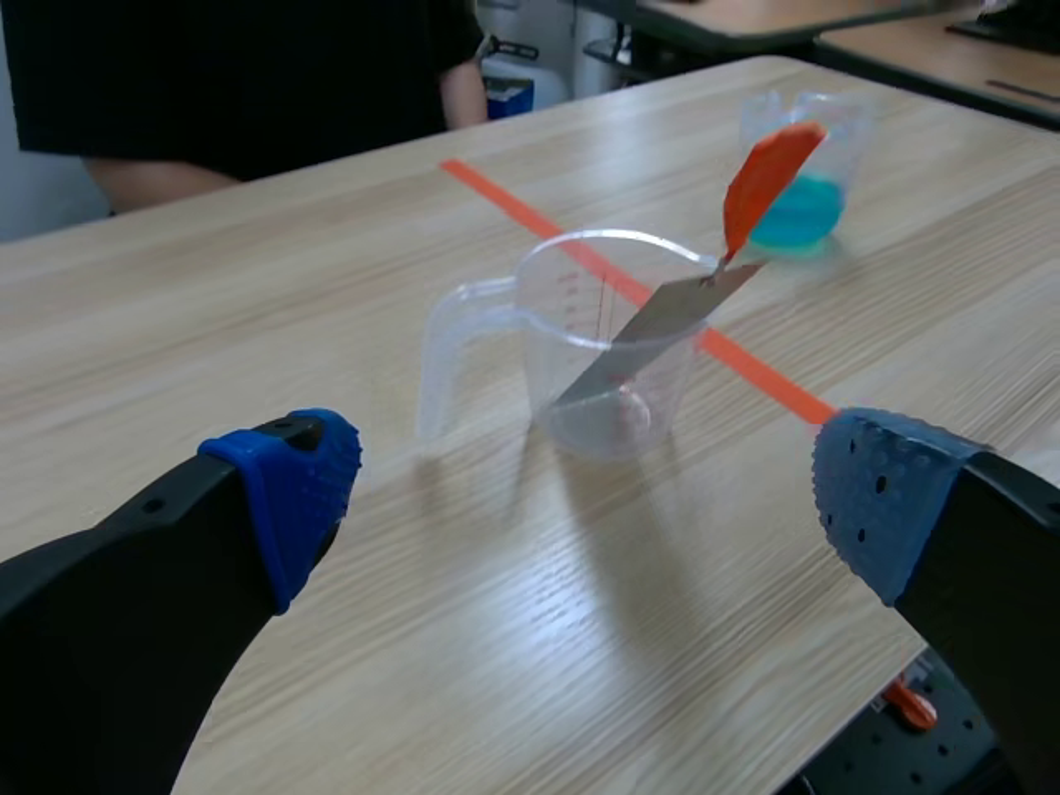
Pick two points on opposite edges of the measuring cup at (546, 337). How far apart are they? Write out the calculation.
Physical size ≈ 11.5 cm
Edge pixels: (427, 324), (692, 353)
Size in the image = √((692 - 427)² + (353 - 324)²) = 267 px
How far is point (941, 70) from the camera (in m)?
0.79
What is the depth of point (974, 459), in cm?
8.0
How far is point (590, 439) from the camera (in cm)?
31.5
